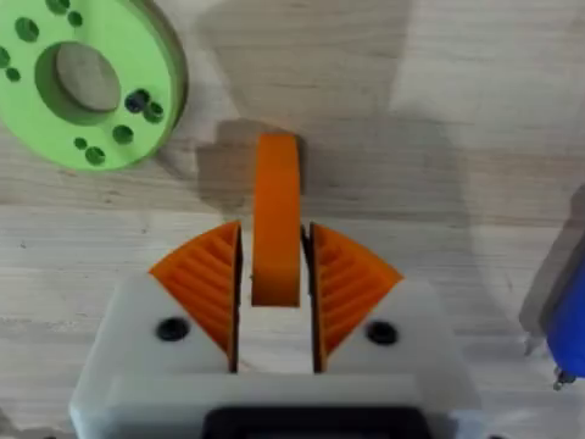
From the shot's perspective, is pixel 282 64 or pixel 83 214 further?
pixel 83 214

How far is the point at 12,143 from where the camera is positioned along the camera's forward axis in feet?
0.750

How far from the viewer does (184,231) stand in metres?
0.262

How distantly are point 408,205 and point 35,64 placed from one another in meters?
0.201

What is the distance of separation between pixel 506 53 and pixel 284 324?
205mm

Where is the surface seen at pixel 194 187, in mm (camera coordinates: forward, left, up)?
(247, 55, 18)

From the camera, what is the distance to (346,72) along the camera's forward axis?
0.217 meters

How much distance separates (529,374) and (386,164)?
8.26 inches

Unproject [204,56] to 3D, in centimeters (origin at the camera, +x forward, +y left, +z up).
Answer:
(21.0, 4.2, 7.8)

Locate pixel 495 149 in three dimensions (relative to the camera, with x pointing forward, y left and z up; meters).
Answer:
(0.242, -0.107, 0.037)

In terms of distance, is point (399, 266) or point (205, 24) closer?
point (205, 24)

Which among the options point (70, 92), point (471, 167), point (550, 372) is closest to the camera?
point (70, 92)

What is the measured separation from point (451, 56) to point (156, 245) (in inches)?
7.49

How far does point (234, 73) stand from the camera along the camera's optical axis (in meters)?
0.215

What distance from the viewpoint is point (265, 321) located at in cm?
30.3

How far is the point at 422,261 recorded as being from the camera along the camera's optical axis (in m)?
0.279

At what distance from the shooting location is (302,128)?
9.10 inches

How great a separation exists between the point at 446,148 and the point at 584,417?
272 millimetres

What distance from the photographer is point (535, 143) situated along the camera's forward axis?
0.240 meters

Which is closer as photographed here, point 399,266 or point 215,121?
point 215,121

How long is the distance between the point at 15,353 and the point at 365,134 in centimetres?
28.7

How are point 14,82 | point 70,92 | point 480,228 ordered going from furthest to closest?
point 480,228 → point 70,92 → point 14,82

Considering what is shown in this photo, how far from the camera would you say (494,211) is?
0.859 ft
